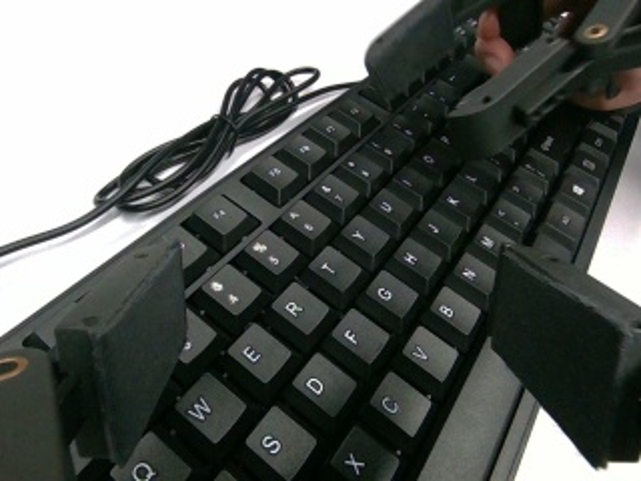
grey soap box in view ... 0.
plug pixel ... Not visible.
depth to pixel column 619, row 97 ... 21 centimeters.
pixel column 267, row 59 vs the keyboard seen at column 357, row 291 depth delta ... 11 centimeters.
depth at pixel column 257, row 349 ... 12 centimeters.
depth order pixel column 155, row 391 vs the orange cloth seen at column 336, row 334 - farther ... Can't see any orange cloth.
